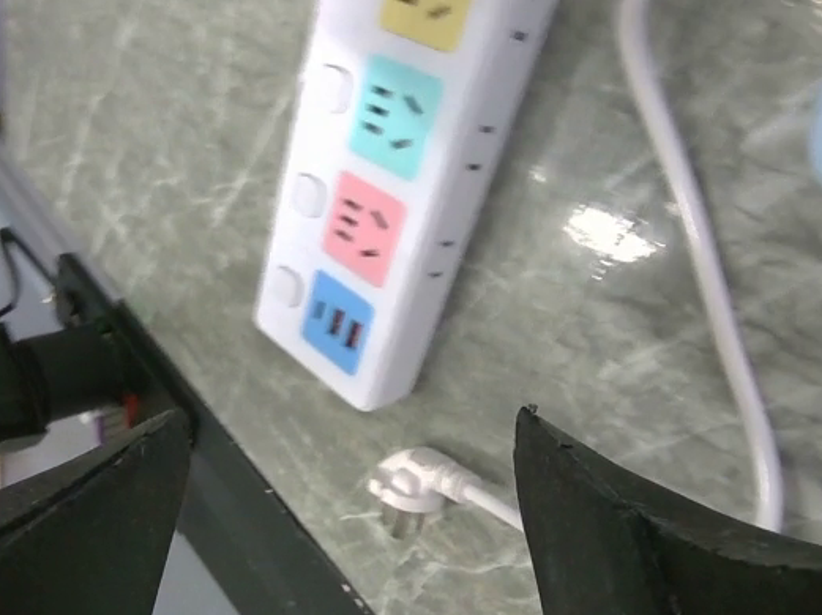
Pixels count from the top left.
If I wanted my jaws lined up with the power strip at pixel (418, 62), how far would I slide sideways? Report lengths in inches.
0.8 inches to the right.

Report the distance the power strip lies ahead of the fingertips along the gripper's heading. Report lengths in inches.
About 4.6 inches.

